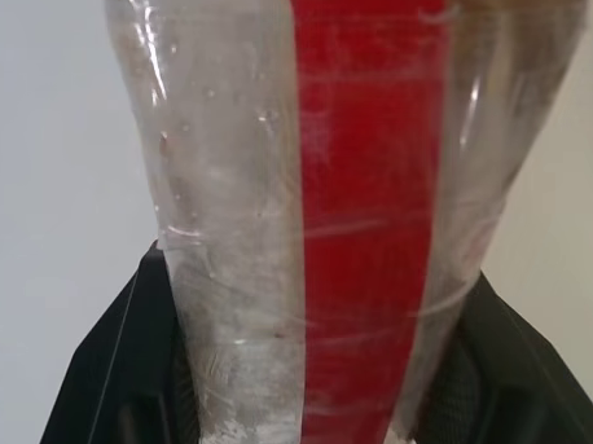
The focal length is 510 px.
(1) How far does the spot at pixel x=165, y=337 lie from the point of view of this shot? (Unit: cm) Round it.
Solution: The spot at pixel x=165, y=337 sits about 7 centimeters away.
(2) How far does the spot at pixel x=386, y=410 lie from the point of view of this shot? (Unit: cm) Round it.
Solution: The spot at pixel x=386, y=410 sits about 7 centimeters away.
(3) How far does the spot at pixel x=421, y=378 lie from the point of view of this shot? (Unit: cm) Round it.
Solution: The spot at pixel x=421, y=378 sits about 7 centimeters away.
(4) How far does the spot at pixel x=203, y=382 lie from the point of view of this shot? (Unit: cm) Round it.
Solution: The spot at pixel x=203, y=382 sits about 7 centimeters away.
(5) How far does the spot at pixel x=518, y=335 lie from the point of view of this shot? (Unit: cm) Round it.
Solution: The spot at pixel x=518, y=335 sits about 7 centimeters away.
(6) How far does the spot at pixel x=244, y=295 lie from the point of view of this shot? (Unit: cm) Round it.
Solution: The spot at pixel x=244, y=295 sits about 6 centimeters away.
